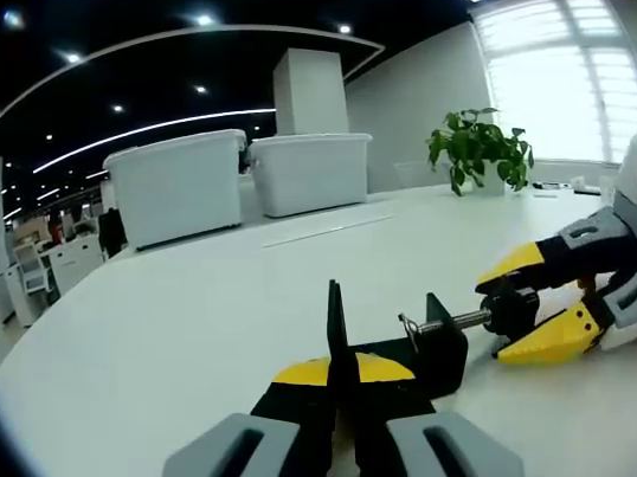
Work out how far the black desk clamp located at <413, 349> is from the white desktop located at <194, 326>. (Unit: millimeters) 182 millimeters
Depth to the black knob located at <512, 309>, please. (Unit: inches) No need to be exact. 4 inches
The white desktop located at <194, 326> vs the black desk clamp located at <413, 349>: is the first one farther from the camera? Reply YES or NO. YES
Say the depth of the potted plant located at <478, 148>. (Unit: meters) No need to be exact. 0.65 meters
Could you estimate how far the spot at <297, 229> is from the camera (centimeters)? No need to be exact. 56 centimeters
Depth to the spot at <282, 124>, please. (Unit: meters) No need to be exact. 2.96 meters
